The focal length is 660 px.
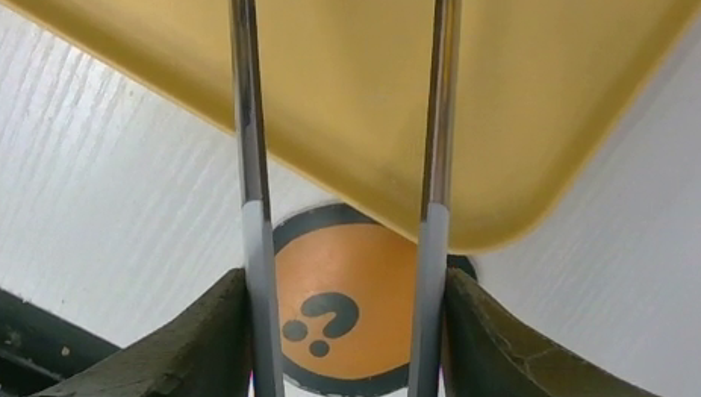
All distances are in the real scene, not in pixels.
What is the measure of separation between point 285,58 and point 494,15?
0.230ft

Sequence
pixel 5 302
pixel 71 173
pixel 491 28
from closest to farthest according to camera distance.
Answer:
1. pixel 491 28
2. pixel 71 173
3. pixel 5 302

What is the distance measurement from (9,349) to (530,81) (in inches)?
8.94

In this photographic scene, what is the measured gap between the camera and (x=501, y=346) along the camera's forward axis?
0.095 metres

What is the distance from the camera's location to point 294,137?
22.8 centimetres

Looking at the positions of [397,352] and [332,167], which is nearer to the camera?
[332,167]

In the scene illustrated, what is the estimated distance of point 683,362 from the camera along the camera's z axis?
0.258 m

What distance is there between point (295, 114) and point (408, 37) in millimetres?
46

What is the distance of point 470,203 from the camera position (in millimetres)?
235

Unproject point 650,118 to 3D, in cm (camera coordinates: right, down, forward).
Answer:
(10.4, -2.8, 22.7)

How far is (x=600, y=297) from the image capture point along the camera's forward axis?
0.250 metres

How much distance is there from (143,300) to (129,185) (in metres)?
0.047

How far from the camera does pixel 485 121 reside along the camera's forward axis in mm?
225

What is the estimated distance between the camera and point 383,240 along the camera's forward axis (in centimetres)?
24.2

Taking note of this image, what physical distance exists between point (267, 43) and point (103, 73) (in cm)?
5.8

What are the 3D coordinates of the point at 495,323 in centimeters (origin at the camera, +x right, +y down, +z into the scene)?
(2.4, 2.0, 10.6)

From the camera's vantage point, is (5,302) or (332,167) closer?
(332,167)

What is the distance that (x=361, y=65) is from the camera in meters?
0.220

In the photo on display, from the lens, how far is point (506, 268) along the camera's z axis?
0.807 ft

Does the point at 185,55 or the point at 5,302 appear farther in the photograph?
the point at 5,302

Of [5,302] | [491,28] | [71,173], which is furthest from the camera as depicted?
[5,302]

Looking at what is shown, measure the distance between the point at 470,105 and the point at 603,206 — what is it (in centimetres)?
6.3

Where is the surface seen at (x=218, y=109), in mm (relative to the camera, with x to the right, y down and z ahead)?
(-44, -30, 221)
